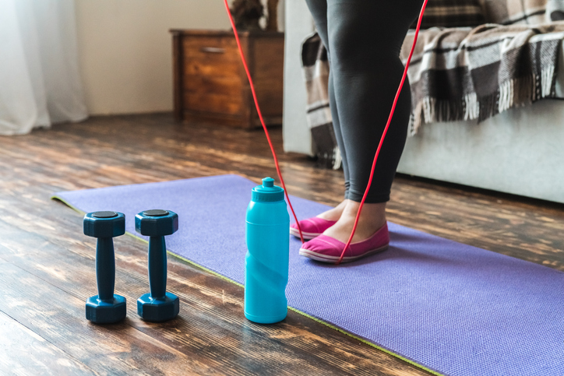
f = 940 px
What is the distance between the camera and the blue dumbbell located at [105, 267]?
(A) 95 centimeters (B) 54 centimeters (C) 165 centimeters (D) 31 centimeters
C
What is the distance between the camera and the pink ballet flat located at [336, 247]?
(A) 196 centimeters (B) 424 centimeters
A
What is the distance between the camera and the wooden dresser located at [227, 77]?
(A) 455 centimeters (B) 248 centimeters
A
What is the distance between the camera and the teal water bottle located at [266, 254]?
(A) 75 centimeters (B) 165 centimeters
B
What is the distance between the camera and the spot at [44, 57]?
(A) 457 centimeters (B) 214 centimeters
A
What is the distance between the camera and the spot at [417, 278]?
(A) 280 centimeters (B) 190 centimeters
B
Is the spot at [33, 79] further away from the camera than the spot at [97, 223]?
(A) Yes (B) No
A
